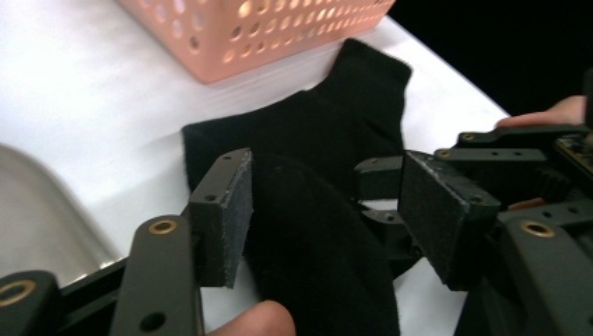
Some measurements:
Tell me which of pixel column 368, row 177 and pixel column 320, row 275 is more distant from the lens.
Pixel column 368, row 177
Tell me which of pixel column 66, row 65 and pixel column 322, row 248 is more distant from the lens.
Pixel column 66, row 65
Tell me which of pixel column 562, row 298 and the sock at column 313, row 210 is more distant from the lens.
The sock at column 313, row 210
